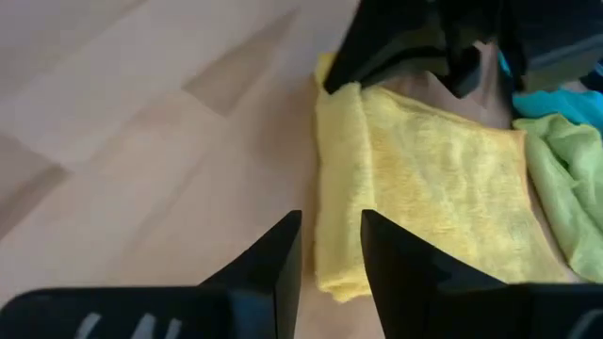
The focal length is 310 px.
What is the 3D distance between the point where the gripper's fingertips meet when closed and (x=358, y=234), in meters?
0.048

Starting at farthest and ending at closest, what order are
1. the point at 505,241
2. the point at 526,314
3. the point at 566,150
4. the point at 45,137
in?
the point at 566,150 > the point at 505,241 > the point at 45,137 > the point at 526,314

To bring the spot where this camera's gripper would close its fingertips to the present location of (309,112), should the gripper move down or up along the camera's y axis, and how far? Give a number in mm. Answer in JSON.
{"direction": "up", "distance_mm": 57}

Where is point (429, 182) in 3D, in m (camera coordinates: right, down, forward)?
(0.083, 0.008, 0.204)

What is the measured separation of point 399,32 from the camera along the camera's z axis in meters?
0.167

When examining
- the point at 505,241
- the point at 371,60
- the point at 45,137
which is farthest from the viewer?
the point at 505,241

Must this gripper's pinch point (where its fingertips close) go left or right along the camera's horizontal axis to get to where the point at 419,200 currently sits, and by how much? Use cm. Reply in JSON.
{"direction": "right", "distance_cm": 6.3}

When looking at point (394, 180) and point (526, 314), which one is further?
point (394, 180)

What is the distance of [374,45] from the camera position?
0.570ft

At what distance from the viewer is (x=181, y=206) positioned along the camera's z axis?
0.495 feet

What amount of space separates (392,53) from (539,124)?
0.198 meters

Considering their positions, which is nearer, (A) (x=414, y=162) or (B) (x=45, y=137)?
(B) (x=45, y=137)

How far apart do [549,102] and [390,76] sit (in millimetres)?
198

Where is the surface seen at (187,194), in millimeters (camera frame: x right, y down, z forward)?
(-59, 12, 154)

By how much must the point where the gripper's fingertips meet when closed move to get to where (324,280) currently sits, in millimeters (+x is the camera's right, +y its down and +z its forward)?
(-1, 36, 44)

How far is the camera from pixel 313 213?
7.03 inches

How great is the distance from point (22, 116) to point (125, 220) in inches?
2.57

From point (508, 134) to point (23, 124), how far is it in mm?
318

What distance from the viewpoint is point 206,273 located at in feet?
0.480

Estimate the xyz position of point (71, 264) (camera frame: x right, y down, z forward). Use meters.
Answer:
(-0.098, 0.039, 0.127)

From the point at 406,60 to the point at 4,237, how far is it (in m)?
0.218

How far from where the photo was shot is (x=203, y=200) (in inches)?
6.15

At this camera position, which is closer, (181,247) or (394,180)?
(181,247)

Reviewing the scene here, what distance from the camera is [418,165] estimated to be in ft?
0.672

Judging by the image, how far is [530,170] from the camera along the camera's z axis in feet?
0.901

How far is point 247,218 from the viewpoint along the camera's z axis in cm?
16.2

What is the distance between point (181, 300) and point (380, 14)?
0.587 ft
